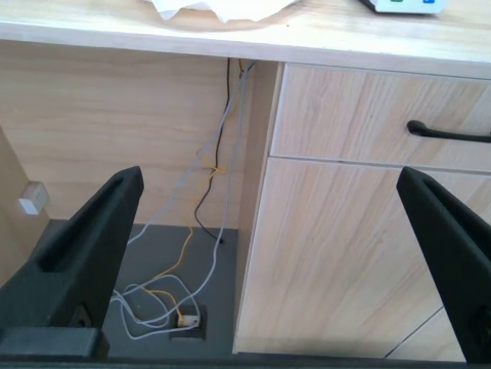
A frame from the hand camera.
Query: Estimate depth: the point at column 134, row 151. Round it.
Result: 107 centimeters
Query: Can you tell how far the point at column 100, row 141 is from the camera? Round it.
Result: 105 centimeters
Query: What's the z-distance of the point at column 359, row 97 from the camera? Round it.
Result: 38 centimeters
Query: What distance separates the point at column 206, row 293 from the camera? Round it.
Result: 115 centimeters
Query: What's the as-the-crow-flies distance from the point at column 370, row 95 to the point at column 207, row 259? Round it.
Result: 96 centimeters
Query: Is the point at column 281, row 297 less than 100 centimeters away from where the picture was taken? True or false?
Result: true
